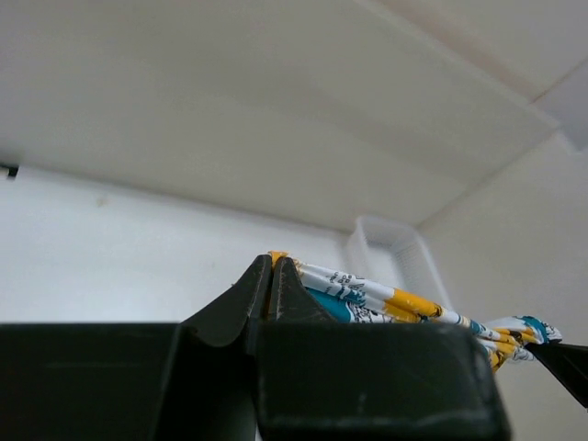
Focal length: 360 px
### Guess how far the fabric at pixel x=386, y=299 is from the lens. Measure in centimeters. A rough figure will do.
21

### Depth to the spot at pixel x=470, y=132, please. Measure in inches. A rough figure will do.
31

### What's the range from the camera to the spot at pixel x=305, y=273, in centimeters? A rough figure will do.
17

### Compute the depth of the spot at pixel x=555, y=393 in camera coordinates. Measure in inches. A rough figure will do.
30

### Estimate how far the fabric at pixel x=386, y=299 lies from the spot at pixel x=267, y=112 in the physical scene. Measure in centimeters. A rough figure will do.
53

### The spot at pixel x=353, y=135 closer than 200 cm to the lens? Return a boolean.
True

